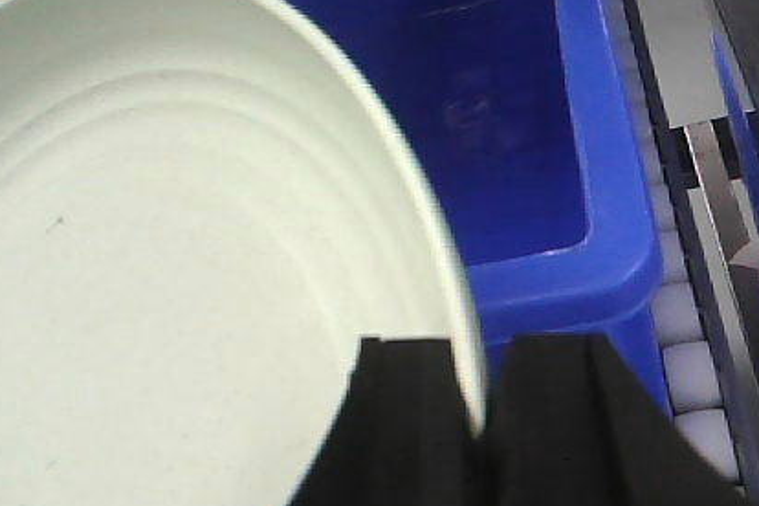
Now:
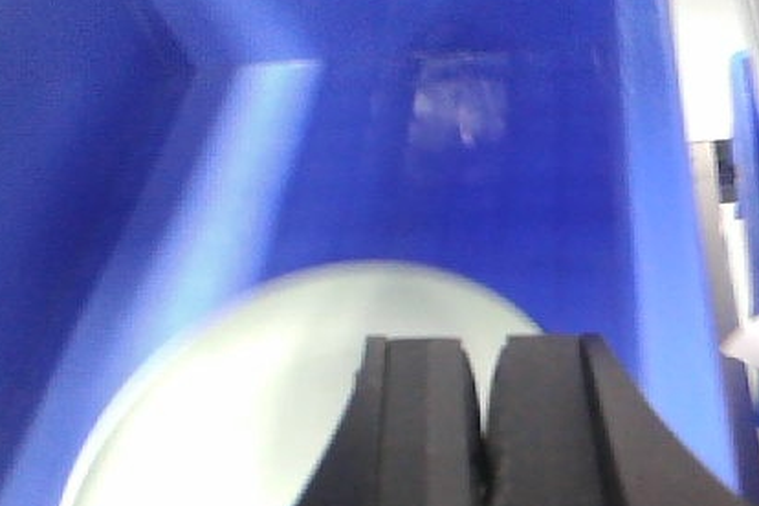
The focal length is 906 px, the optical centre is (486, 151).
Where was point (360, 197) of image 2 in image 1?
hidden
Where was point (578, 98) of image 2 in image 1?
[545, 24]
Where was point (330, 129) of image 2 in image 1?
hidden
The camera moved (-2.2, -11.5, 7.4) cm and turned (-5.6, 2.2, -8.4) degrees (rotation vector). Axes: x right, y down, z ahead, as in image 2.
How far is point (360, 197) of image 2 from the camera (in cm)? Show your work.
In image 1: hidden, so can't triangulate
Estimated depth: about 52.9 cm
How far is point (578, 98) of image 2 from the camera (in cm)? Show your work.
In image 1: (545, 24)
Lens distortion: small
Without the rotation = (545, 24) rotated by (5.6, -2.2, 8.4) degrees = (536, -59)
Shift in y = -59 - 98 = -157 px
Pixels from centre = -59 - 151 = -210 px
Depth = (focal length * move down - pixels from centre * move ahead) / shift = (906 * (-11.5) - (-210) * 7.4) / (-157) = (-10419 - (-1554)) / (-157) = -8865 / (-157) = 56.5 cm
